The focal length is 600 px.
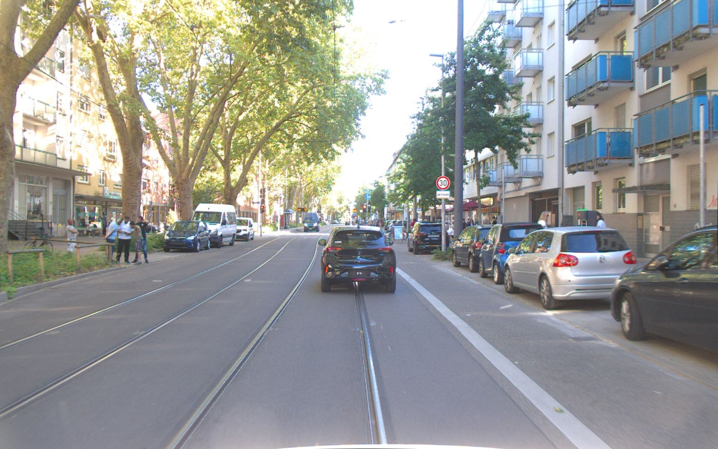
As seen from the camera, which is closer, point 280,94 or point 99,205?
point 280,94

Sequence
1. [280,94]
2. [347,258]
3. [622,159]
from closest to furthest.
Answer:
1. [347,258]
2. [622,159]
3. [280,94]

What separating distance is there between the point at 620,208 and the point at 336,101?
98.4ft

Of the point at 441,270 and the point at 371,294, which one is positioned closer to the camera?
the point at 371,294

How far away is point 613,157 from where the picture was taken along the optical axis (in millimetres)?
22959

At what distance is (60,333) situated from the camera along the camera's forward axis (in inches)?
337

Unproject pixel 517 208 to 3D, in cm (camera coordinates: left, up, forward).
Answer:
(-989, 74, 3912)

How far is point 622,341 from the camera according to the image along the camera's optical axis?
8.32 meters

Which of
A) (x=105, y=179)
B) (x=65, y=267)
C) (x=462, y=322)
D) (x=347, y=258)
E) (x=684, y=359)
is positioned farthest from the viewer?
(x=105, y=179)

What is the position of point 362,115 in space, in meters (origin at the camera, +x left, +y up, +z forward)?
(0.17, 8.20, 49.23)

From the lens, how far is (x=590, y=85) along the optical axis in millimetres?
23833

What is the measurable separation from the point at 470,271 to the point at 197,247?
55.7 feet

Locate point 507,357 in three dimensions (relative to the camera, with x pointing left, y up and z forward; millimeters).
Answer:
(-1702, -1556, 7220)

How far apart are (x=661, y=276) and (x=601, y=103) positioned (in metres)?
20.2

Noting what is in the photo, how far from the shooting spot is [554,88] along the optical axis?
32144mm

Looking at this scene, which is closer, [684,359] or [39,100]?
[684,359]

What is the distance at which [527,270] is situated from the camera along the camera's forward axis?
12.7 meters

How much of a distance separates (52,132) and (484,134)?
32.0m

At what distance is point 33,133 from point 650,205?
3947 centimetres

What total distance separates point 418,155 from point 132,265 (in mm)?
26768

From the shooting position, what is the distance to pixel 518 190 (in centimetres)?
3816

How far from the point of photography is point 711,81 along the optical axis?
18.1 m

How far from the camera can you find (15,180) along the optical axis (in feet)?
60.7
